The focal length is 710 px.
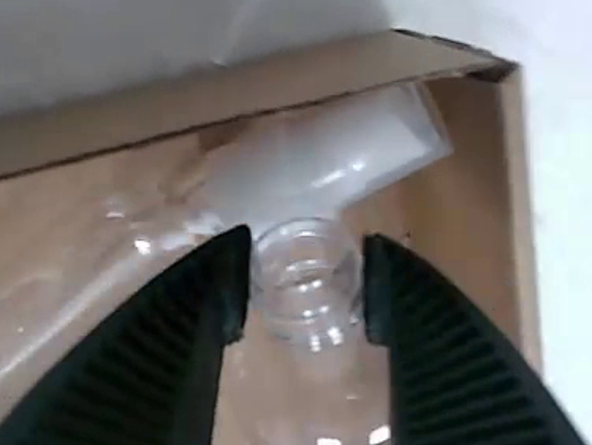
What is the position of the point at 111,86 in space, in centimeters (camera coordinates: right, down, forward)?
(-4.4, -3.2, 17.1)

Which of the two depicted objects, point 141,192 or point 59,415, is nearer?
point 59,415

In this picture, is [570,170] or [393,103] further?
[570,170]

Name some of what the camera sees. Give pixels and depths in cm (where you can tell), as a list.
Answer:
- brown cardboard box [127, 113]: 15.9 cm
- clear plastic bottle [307, 281]

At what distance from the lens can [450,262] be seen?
183mm

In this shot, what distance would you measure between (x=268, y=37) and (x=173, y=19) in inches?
0.90

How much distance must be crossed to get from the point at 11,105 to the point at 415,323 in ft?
0.357

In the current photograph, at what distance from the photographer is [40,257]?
187mm

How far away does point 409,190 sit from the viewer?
19.4 centimetres

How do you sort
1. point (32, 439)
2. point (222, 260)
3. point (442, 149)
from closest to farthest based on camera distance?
1. point (32, 439)
2. point (222, 260)
3. point (442, 149)

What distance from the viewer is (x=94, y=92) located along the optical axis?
171 mm

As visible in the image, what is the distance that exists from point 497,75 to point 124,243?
0.344 ft

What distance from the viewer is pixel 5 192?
180mm

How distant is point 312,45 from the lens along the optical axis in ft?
0.574

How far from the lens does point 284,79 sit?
0.518 feet

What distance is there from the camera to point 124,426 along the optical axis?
0.312 feet

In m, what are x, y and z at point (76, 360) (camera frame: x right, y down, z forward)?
(-0.031, 0.020, 0.105)

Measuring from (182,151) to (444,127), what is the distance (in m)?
0.067
